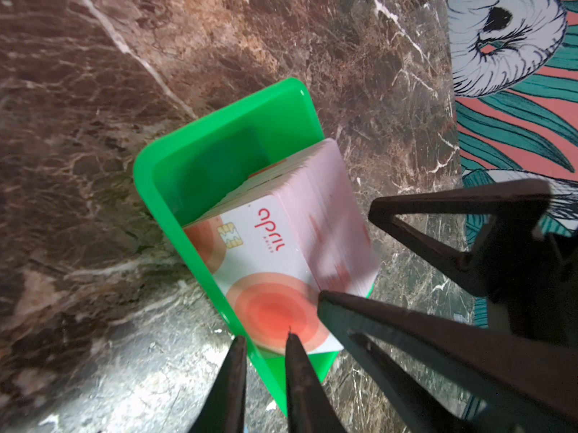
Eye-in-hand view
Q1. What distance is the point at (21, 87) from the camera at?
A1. approximately 76 mm

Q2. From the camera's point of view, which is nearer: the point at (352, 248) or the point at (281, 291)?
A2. the point at (281, 291)

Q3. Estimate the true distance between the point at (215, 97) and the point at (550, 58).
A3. approximately 588 mm

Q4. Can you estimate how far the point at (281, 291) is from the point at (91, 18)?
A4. approximately 134 mm

